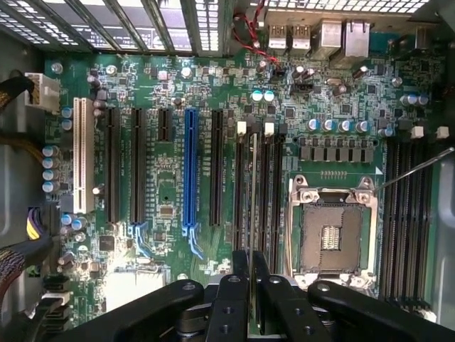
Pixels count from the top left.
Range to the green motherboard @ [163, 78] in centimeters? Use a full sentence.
Measured from the camera, the green motherboard @ [163, 78] is 21.9 centimetres away.
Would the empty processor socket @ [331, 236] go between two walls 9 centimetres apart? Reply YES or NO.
YES
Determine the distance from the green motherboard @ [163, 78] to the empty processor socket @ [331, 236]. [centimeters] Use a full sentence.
Measured in 3D, the distance from the green motherboard @ [163, 78] to the empty processor socket @ [331, 236] is 18.6 centimetres.
